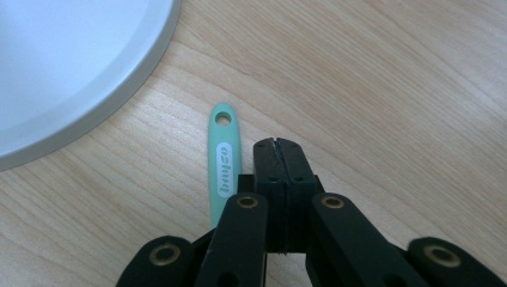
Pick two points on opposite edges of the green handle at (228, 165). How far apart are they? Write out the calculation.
Real size: about 1.5 cm
Edge pixels: (208, 165), (240, 165)
Size in the image = 240 - 208 = 32 px
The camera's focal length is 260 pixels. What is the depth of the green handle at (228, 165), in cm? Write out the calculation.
Distance = focal length * real size / size in the image = 260 * 1.5 / 32 = 12.2 cm
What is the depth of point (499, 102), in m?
0.149
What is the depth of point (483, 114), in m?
0.146
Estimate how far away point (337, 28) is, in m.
0.154
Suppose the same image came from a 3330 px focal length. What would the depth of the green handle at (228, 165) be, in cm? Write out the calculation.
Distance = focal length * real size / size in the image = 3330 * 1.5 / 32 = 156.1 cm
